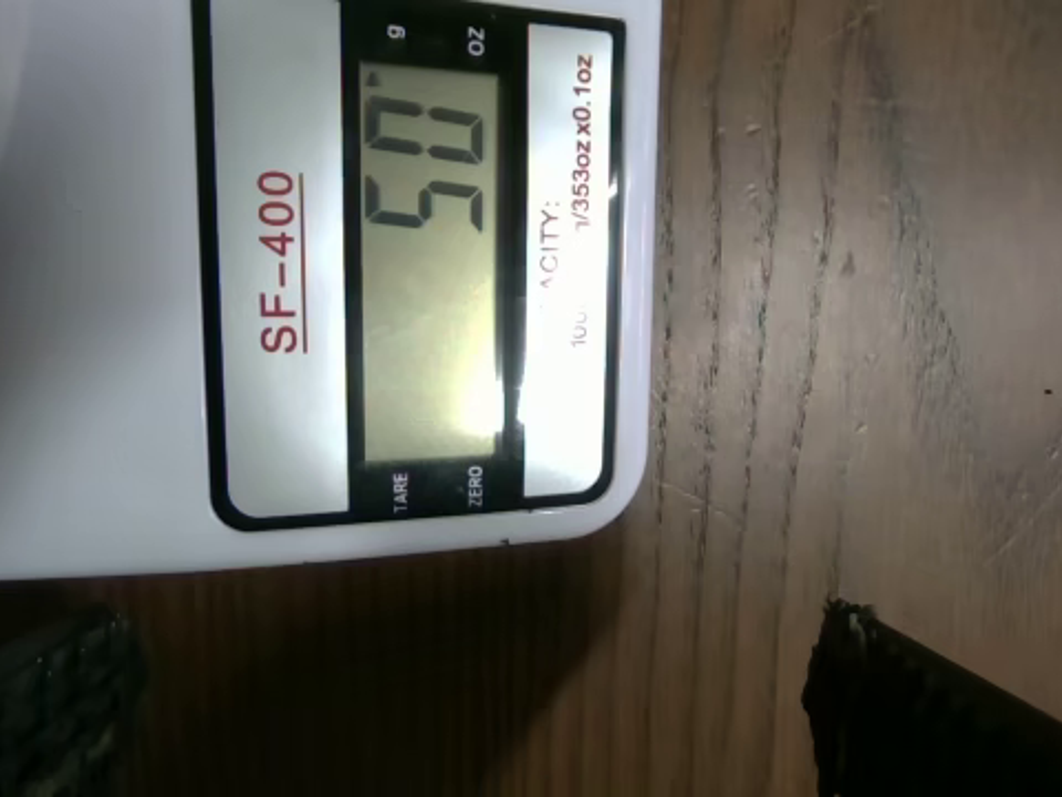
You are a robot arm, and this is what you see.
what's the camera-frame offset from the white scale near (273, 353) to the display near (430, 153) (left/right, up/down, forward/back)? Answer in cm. 2.0 to the right / 2.6 up / 0.3 forward
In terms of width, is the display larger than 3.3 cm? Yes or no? no
